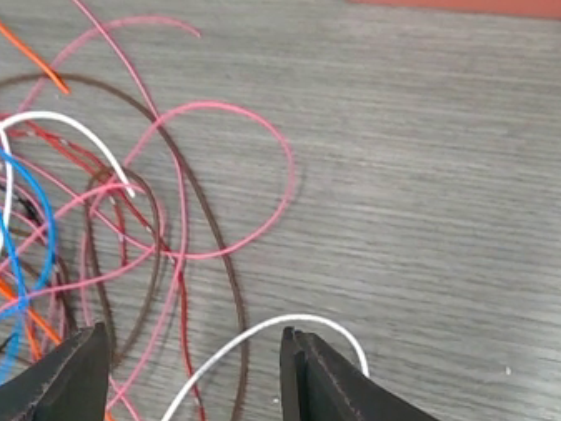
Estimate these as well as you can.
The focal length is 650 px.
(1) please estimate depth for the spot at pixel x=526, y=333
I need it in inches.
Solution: The depth is 8.5 in.
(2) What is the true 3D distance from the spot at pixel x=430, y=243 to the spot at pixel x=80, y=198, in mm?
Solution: 122 mm
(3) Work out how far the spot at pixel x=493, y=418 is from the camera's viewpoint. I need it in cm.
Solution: About 21.1 cm from the camera.
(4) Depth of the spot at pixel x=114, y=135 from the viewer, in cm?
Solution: About 25.0 cm.
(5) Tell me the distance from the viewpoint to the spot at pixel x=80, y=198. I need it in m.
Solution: Looks like 0.226 m.
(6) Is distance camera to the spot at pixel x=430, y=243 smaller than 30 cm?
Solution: yes
